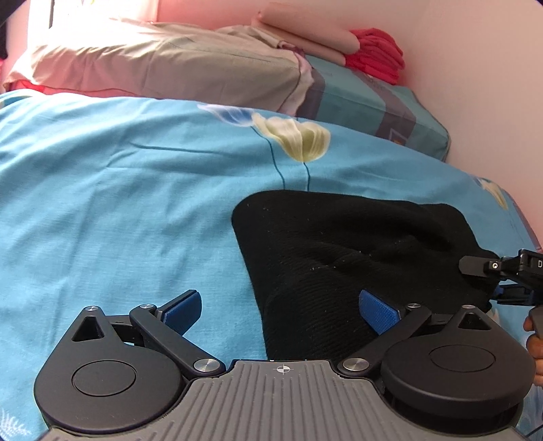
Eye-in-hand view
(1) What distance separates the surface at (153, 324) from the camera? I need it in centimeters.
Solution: 8.2 cm
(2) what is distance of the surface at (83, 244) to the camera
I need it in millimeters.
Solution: 155 mm
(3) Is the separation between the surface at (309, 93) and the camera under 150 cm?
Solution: yes
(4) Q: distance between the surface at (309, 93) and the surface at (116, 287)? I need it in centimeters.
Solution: 72.6 cm
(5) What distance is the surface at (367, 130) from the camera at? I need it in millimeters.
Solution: 796 mm
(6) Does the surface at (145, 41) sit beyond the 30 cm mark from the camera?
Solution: yes
